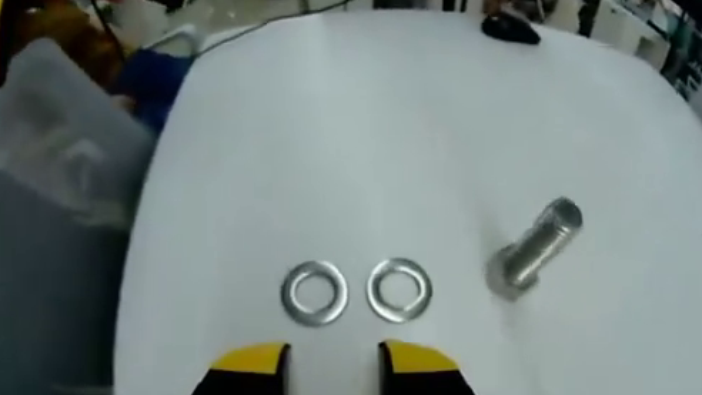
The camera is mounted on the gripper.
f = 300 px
1. How wide should I open the fingers to get around the small washer at [310, 318]?
(A) 34 millimetres
(B) 159 millimetres
(C) 74 millimetres
(D) 16 millimetres
A
